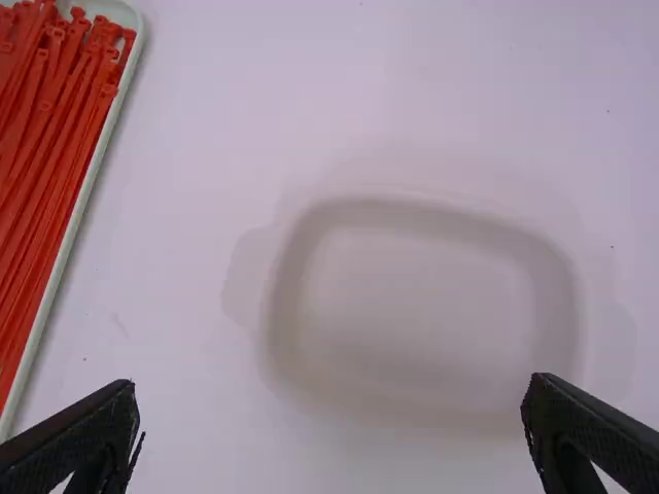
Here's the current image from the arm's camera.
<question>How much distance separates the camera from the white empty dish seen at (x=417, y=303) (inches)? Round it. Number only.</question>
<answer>11</answer>
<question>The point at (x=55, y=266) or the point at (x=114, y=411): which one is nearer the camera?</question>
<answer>point at (x=114, y=411)</answer>
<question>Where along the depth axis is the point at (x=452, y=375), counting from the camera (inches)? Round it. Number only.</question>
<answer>10</answer>
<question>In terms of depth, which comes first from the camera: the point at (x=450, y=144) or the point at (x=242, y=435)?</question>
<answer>point at (x=242, y=435)</answer>
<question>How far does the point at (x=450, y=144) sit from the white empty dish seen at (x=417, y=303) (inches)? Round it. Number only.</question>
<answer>5</answer>
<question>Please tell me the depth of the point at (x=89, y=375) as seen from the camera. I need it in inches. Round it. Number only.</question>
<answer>11</answer>
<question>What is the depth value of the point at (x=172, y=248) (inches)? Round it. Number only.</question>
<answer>11</answer>
